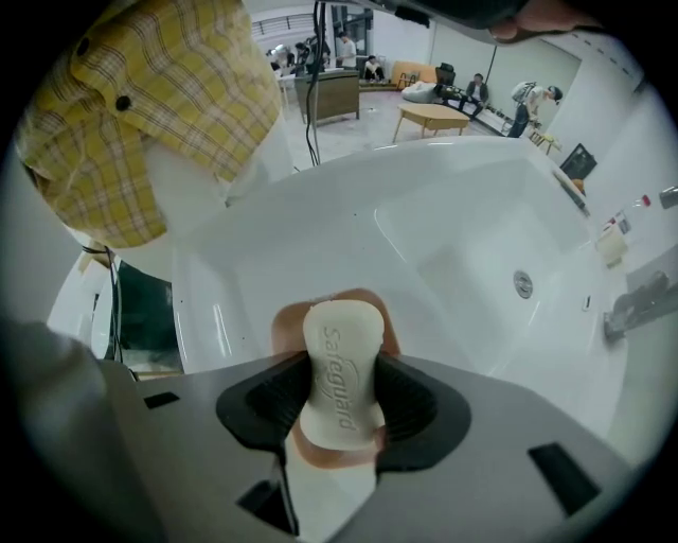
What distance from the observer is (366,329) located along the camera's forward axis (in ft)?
0.308

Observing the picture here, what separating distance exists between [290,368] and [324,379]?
0.072ft

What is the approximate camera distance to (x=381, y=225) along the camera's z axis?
172 millimetres

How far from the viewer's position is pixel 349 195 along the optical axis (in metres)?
0.182

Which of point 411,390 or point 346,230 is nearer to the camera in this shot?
point 411,390

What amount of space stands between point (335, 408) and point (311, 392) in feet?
0.060

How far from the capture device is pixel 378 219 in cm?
17.4

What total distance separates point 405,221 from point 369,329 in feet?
0.454

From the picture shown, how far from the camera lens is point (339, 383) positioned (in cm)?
8.3

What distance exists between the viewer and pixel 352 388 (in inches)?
3.23

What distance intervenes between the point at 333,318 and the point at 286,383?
46 millimetres

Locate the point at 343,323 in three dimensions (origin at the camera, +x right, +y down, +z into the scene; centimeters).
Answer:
(0.2, 3.1, 9.5)

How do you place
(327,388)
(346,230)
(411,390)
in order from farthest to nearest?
1. (346,230)
2. (327,388)
3. (411,390)

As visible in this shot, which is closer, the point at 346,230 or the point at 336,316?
the point at 336,316

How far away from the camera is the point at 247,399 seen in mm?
48

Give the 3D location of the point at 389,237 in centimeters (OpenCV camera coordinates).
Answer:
(5.2, -3.8, 16.7)

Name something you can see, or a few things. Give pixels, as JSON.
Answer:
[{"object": "yellow checked shirt", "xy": [159, 95]}, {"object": "peach soap dish", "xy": [324, 455]}, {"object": "washbasin", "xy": [446, 229]}]

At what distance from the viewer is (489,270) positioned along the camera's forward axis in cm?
15.5
